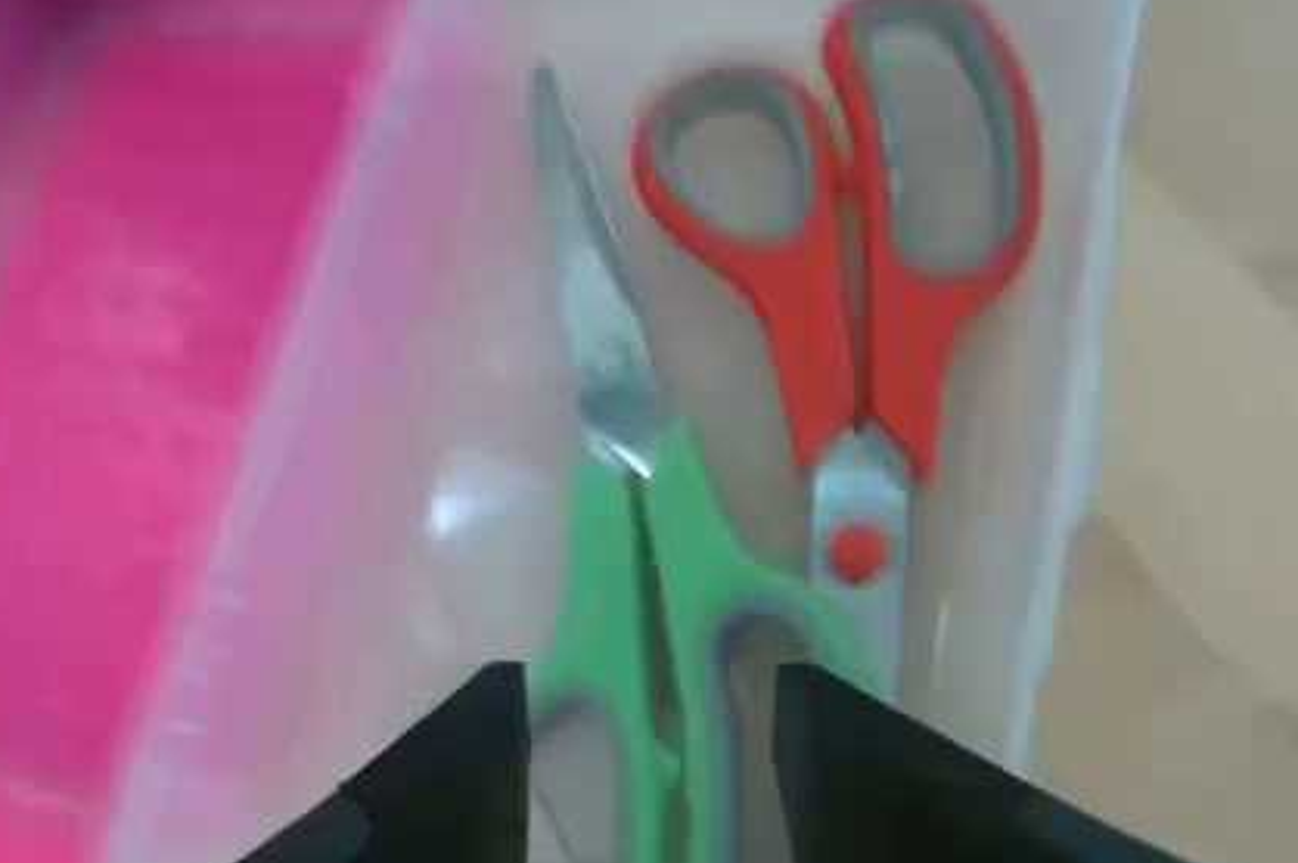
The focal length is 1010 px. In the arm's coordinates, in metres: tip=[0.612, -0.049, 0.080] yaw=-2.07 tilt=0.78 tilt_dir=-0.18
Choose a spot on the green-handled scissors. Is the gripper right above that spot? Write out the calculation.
Green-handled scissors: pixel (641, 476)
Spot straight below the gripper: (729, 778)
Error right in the image: about -0.012 m
Error up in the image: about 0.051 m
Image right, in the arm's axes = (cos(yaw), sin(yaw)) = (cos(-2.07), sin(-2.07)) = (-0.479, -0.878)
Image up, in the arm's axes = (-sin(yaw), cos(yaw)) = (0.878, -0.479)
Move = error right * image right + error up * image up = -0.012 * (-0.479, -0.878) + 0.051 * (0.878, -0.479) = (0.051, -0.014) m
Goal = tip + move = (0.612, -0.049) + (0.051, -0.014) = (0.663, -0.063) m
Distance to move = sqrt(0.051^2 + (-0.014)^2) = 0.053 m
Lined up (within 0.02 m)? 0.053 >= 0.02, so no
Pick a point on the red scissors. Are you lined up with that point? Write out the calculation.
Red scissors: pixel (861, 392)
Spot straight below the gripper: (729, 778)
Error right in the image: about 0.026 m
Error up in the image: about 0.063 m
Image right, in the arm's axes = (cos(yaw), sin(yaw)) = (cos(-2.07), sin(-2.07)) = (-0.479, -0.878)
Image up, in the arm's axes = (-sin(yaw), cos(yaw)) = (0.878, -0.479)
Move = error right * image right + error up * image up = 0.026 * (-0.479, -0.878) + 0.063 * (0.878, -0.479) = (0.043, -0.053) m
Goal = tip + move = (0.612, -0.049) + (0.043, -0.053) = (0.655, -0.102) m
Distance to move = sqrt(0.043^2 + (-0.053)^2) = 0.068 m
Lined up (within 0.02 m)? 0.068 >= 0.02, so no
